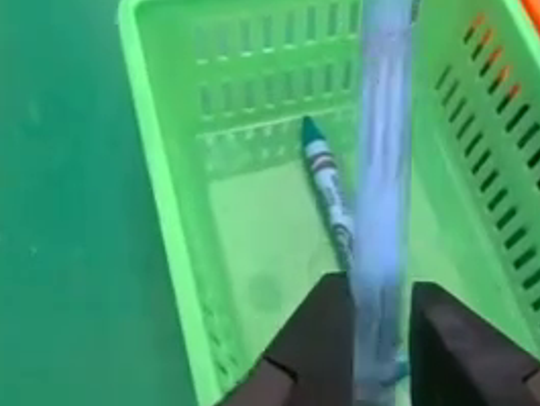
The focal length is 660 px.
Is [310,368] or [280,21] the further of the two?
[280,21]

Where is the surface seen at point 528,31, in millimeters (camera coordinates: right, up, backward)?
(74, 49, -182)

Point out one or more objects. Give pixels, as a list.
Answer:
- blurred blue crayon (378,196)

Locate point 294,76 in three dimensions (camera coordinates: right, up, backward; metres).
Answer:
(0.009, 0.042, -0.219)

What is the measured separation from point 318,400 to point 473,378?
0.017 meters

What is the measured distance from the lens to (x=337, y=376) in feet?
0.238

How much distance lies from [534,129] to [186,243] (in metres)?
0.106

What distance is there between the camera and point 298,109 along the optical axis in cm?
23.0

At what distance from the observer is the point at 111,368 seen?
0.642 feet

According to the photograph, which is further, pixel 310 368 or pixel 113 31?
pixel 113 31

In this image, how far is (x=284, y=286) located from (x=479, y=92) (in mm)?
87

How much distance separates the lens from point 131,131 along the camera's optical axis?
0.233 metres

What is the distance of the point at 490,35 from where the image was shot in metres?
0.197

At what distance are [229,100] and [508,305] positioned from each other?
0.111m

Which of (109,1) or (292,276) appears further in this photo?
(109,1)

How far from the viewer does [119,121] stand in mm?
236

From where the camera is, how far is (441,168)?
0.226 meters

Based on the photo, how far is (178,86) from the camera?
209 millimetres
